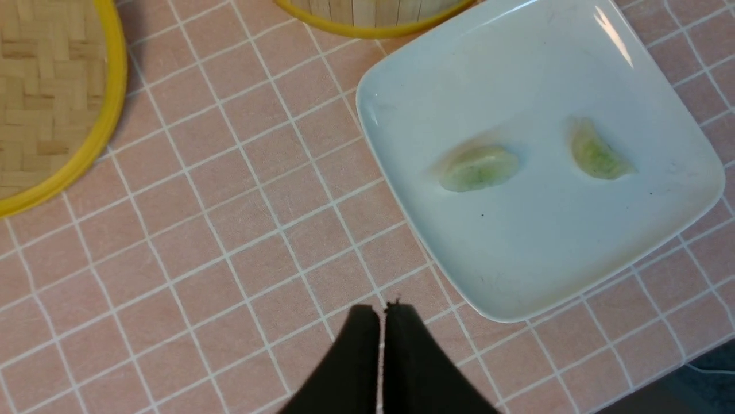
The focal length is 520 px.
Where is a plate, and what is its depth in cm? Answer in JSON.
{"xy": [524, 65], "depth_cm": 43.6}
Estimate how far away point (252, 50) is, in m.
0.44
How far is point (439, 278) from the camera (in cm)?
41.3
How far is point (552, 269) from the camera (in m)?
0.41
